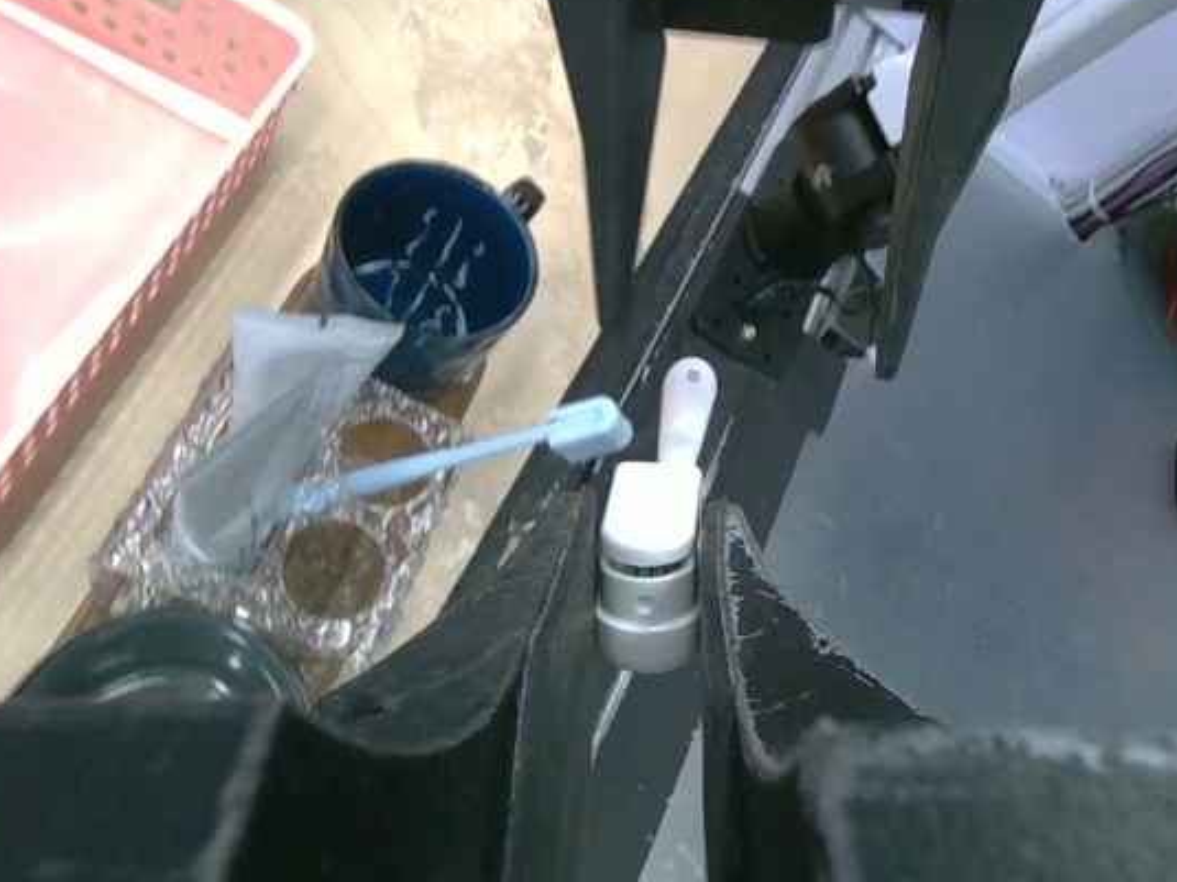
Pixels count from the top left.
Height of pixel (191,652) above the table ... 96 mm
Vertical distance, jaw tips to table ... 336 mm
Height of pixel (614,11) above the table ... 356 mm
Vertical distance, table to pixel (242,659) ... 102 mm
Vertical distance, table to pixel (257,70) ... 53 mm
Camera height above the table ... 465 mm
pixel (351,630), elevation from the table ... 104 mm
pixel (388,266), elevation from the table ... 47 mm
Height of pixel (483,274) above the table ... 76 mm
